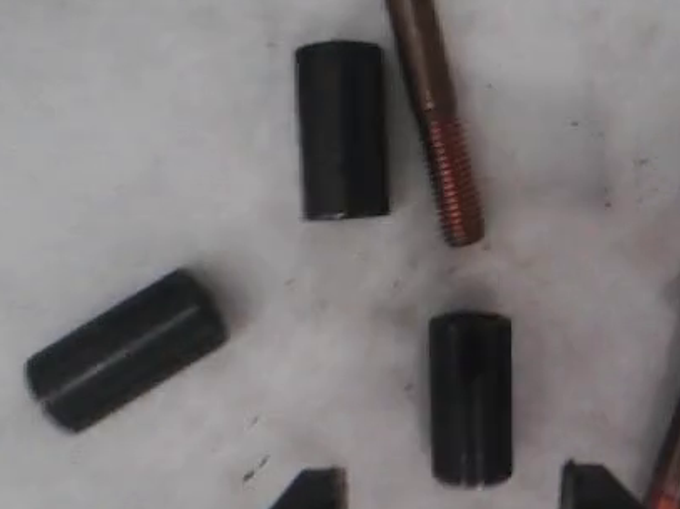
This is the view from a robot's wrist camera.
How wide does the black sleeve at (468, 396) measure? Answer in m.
0.017 m

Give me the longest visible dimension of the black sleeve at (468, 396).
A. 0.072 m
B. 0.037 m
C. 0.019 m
B. 0.037 m

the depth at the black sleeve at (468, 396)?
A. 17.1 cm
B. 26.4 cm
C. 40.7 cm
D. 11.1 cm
A. 17.1 cm

